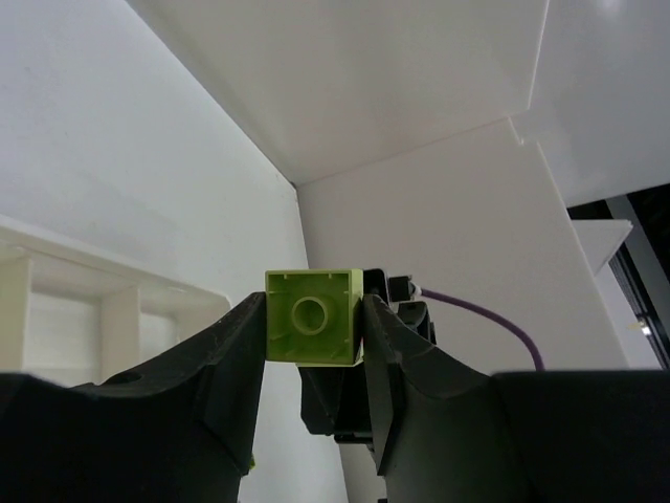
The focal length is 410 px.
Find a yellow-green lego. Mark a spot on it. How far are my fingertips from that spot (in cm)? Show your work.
Where the fingertips would meet: at (321, 302), depth ≈ 14.9 cm
Yellow-green lego: at (312, 303), depth ≈ 14.3 cm
Forward = object depth - fingertip depth = 14.3 - 14.9 = -0.6 cm
Right of the fingertips ≈ -0.3 cm
Down from the fingertips ≈ 0.0 cm
Straight-line distance = sqrt(forward^2 + right^2 + down^2) = sqrt((-0.6)^2 + (-0.3)^2 + 0.0^2) = 0.7 cm
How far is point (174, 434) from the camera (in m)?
0.06
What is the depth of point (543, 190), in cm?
82.7
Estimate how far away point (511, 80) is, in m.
0.78
